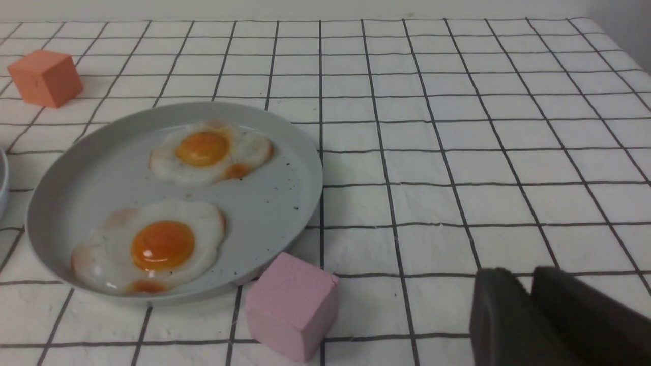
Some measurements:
Can you tell how far the spot at pixel [185, 193] is from the camera? Use metres. Reply in plain English. The distance from the camera to the spot at pixel [185, 193] is 0.322 m.
Tell me whether the spot at pixel [123, 118] is closer to the camera than the spot at pixel [256, 243]. no
Could you work out the distance between the spot at pixel [347, 50] and the spot at pixel [514, 183]? Use metres. Reply in plain English. A string stretched from the spot at pixel [347, 50] to the spot at pixel [514, 183] would measure 0.235 m.
Which of the spot at pixel [347, 50] and the spot at pixel [514, 183] is at the greater distance from the camera? Reply in plain English. Of the spot at pixel [347, 50] and the spot at pixel [514, 183], the one sitting further away is the spot at pixel [347, 50].
